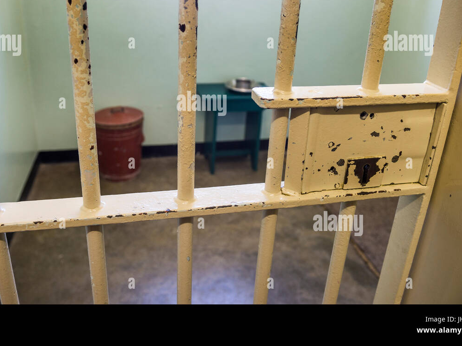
**Work out how far the spot at (68,150) is from the camera's viewpoint. [centimeters] Round it. Reply in plain English.**
The depth is 237 cm.

**Along the viewing direction, how far away is the red metal bucket? [centimeters] Round it. Reply in plain English.**
Looks like 213 cm.

**Depth of the spot at (48,242) from the viewer? [centimeters] Round it. Reply in plain English.**
Approximately 174 cm.

**Estimate the camera's range to the bucket lid. [centimeters] Round it. Reply in plain English.**
217 cm, roughly.

**In this image, which is closer: the spot at (141,51) or the spot at (460,181)? Reply in plain English.**
Going with the spot at (460,181).

